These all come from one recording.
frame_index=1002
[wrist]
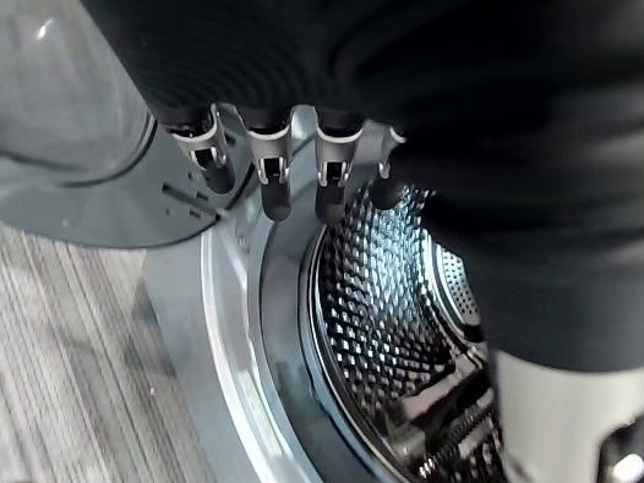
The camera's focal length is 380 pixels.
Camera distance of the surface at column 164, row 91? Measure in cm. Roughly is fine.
9 centimeters
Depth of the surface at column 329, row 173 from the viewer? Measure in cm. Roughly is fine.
16 centimeters
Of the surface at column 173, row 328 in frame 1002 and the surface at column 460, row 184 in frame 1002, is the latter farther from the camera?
No
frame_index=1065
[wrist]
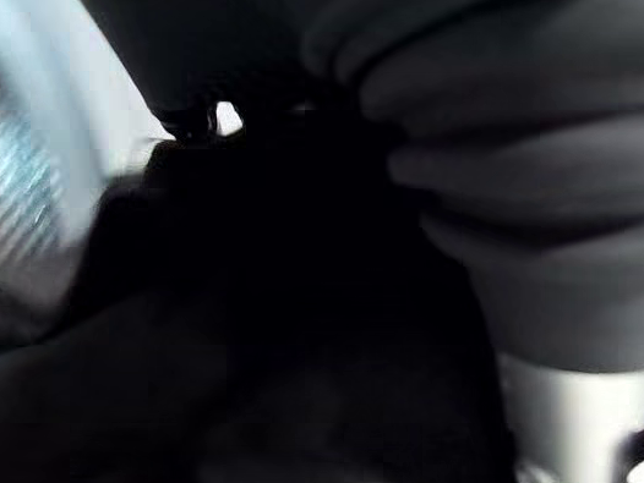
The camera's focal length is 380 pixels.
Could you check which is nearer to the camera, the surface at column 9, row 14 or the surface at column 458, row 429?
The surface at column 458, row 429
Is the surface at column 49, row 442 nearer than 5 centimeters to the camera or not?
No
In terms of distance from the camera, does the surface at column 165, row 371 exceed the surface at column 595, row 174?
Yes
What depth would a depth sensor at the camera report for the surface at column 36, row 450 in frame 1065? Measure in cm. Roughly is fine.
9 centimeters
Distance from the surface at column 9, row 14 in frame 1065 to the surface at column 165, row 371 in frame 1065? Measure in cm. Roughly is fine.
25 centimeters
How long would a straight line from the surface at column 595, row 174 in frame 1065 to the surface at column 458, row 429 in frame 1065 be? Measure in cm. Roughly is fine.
6 centimeters
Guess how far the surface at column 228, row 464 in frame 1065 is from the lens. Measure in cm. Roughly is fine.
8 centimeters
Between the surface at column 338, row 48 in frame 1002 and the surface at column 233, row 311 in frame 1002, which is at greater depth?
The surface at column 233, row 311 in frame 1002
